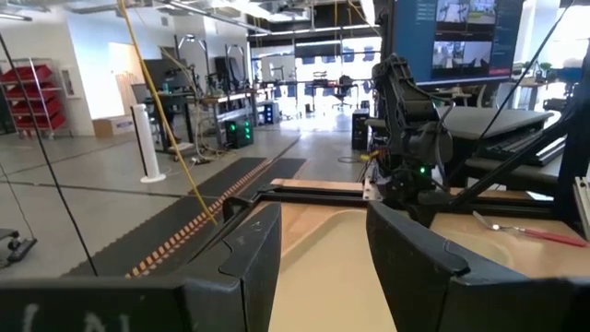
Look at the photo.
[request] Would you say the point at 292,208 or the point at 108,172 is farther from the camera? Use a full sentence.
[reply] As for the point at 292,208 and the point at 108,172, the farther away is the point at 108,172.
[request] Would you say the point at 248,153 or the point at 344,175 is farther from the camera? Use a full sentence.
[reply] As for the point at 248,153 and the point at 344,175, the farther away is the point at 248,153.
[request] Would you say the point at 519,181 or the point at 289,143 is farther from the camera? Use a full sentence.
[reply] As for the point at 519,181 and the point at 289,143, the farther away is the point at 289,143.
[request] I want to know how far the point at 146,171 is from the camera. Use a full sentence.
[reply] The depth of the point at 146,171 is 3.75 m.
[request] The point at 108,172 and the point at 344,175: distance? Use a full sentence.
[reply] Between the point at 108,172 and the point at 344,175, the distance is 3.15 m.
[request] Taking depth into account, what's the distance between the point at 519,181 and the point at 146,171? Use a full sentence.
[reply] A string stretched from the point at 519,181 to the point at 146,171 would measure 3.88 m.
